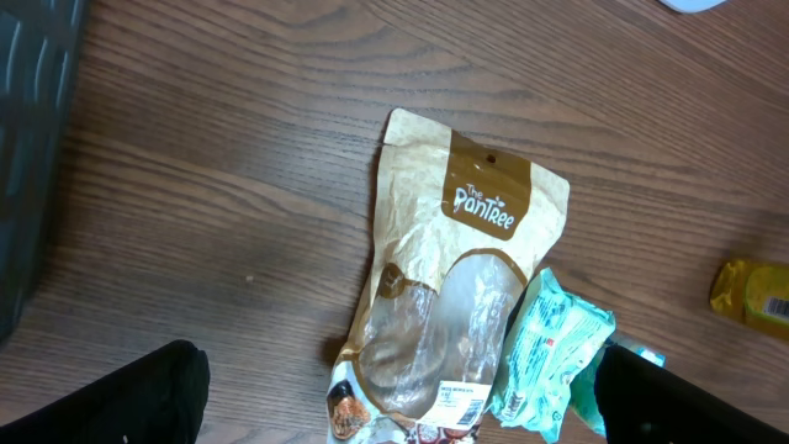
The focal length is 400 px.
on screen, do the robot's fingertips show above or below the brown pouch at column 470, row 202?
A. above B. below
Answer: B. below
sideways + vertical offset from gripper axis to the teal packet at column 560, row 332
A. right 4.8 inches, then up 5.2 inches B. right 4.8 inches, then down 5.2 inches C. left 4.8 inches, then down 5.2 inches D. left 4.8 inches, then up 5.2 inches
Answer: B. right 4.8 inches, then down 5.2 inches
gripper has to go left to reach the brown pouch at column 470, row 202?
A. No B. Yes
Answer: A. No
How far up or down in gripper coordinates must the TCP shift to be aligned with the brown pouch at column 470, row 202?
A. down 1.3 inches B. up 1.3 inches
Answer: A. down 1.3 inches
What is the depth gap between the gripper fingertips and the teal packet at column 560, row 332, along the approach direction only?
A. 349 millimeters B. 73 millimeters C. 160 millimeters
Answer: C. 160 millimeters
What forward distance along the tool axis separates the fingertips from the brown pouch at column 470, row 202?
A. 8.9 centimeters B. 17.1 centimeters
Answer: B. 17.1 centimeters
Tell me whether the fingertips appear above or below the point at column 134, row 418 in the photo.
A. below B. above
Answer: B. above
